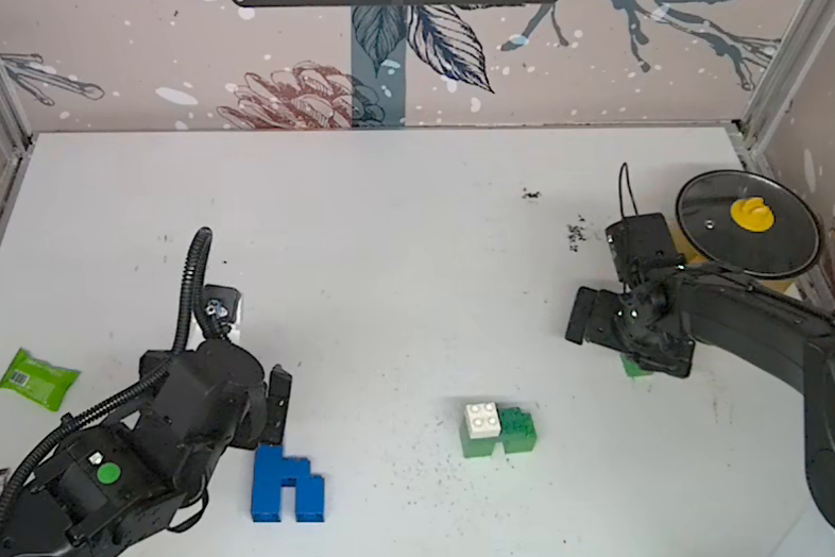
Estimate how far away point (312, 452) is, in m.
0.904
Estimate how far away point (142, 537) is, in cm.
54.3
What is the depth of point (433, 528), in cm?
85.0
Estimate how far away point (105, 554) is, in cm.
52.4
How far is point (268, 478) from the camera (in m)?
0.854
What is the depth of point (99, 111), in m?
1.238
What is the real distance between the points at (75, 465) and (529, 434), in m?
0.526
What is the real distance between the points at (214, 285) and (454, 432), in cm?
39.7
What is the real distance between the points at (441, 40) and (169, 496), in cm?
80.6
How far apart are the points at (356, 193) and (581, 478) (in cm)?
49.5
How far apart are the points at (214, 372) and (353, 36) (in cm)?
69.8
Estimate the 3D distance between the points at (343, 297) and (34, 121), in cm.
60.8
